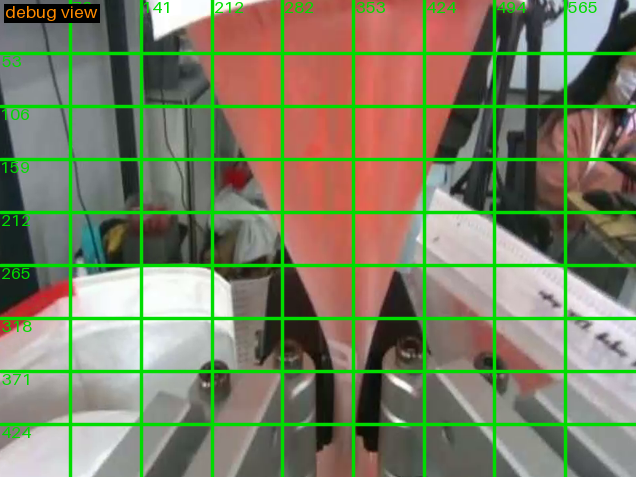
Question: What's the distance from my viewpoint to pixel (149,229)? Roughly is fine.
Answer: 110 cm

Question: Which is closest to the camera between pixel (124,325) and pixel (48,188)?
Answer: pixel (124,325)

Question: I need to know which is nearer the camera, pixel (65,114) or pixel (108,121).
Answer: pixel (65,114)

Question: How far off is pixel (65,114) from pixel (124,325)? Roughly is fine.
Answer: 93 cm

